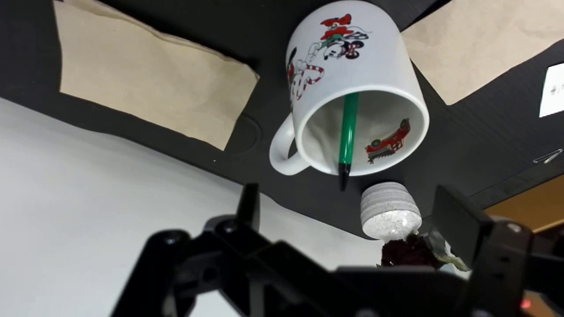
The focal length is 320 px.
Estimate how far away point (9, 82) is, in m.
0.293
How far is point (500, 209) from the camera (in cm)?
209.4
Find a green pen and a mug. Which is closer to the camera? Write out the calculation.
Green pen: at (345, 163), depth ≈ 22.9 cm
Mug: at (347, 58), depth ≈ 19.4 cm
Comparison: 19.4 < 22.9
Answer: mug
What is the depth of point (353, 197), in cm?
45.1
